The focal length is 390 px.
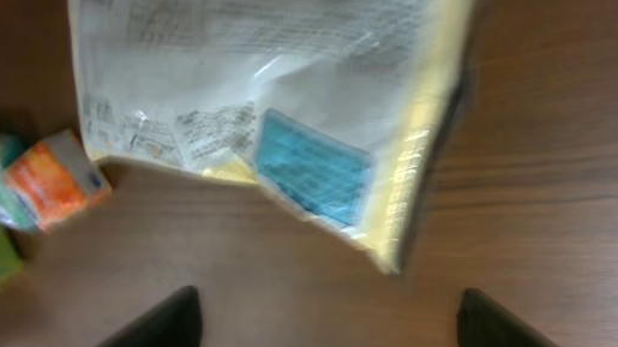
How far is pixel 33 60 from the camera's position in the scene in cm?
28.0

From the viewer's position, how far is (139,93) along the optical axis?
219 mm

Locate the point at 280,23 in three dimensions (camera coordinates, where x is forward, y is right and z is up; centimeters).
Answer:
(18.0, -1.3, 7.0)

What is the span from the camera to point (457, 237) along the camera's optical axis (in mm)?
199

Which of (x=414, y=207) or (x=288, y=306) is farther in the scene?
(x=288, y=306)

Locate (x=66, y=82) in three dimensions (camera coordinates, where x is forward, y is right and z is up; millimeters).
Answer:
(275, -168, 63)

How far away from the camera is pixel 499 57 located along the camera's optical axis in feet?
0.53

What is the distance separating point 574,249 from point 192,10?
8.60 inches

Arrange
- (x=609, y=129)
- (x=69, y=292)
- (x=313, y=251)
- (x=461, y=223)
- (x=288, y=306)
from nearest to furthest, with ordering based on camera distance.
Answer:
1. (x=609, y=129)
2. (x=461, y=223)
3. (x=313, y=251)
4. (x=288, y=306)
5. (x=69, y=292)

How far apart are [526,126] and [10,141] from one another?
0.35m

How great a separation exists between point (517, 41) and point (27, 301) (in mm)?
503

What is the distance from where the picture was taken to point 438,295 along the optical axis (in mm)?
216

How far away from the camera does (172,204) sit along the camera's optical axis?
0.909ft

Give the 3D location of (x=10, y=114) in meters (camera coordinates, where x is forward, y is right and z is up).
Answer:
(0.315, -0.235, 0.047)

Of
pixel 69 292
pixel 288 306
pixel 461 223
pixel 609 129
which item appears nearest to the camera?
pixel 609 129

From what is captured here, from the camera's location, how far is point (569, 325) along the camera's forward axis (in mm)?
192

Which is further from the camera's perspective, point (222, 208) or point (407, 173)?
point (222, 208)

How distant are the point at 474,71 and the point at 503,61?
12 mm

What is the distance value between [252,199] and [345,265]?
70 millimetres

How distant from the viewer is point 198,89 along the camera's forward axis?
8.03 inches

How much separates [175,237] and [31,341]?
0.31 metres

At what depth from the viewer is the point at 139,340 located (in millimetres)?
68

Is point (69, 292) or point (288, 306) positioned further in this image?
point (69, 292)
